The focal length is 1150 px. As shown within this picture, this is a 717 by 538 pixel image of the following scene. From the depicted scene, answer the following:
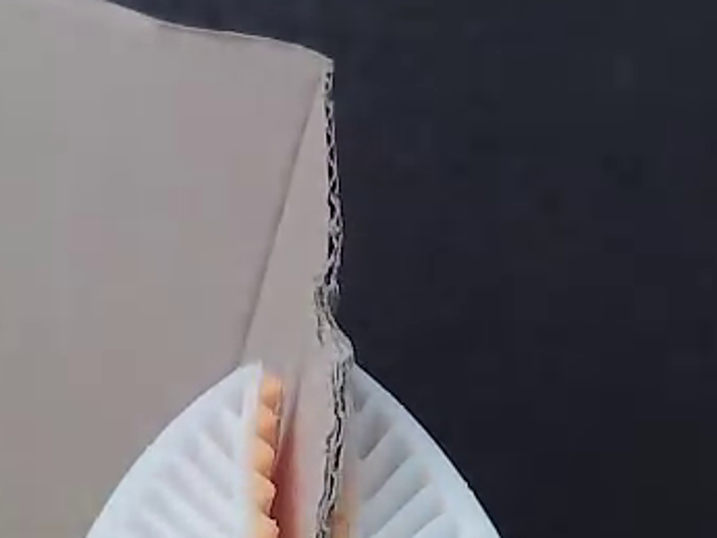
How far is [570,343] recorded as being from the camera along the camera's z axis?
28.9cm

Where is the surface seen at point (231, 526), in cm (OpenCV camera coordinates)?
(-1.4, 3.0, 12.8)

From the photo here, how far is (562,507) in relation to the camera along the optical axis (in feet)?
0.898

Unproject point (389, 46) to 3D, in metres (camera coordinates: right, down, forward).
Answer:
(0.009, -0.064, 0.328)

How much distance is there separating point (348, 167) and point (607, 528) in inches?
4.81

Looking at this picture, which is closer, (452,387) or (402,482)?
(402,482)

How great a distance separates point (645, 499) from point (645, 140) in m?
0.100

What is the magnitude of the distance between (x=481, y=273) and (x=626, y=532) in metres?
0.079

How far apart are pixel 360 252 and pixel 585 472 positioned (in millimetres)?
84

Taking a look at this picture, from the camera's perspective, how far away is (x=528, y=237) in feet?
0.987

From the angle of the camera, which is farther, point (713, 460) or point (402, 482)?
point (713, 460)

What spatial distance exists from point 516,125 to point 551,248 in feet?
0.124

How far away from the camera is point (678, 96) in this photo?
1.018 feet

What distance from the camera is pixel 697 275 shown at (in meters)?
0.291

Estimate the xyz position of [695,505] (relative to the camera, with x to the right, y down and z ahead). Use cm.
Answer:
(8.5, 6.0, 26.9)

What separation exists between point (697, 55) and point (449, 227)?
3.56 inches

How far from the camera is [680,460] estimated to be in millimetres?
274

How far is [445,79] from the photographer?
0.321 metres

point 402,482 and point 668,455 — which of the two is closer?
point 402,482

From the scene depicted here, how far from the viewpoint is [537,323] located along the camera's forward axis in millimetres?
292

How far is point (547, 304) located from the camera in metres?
0.294
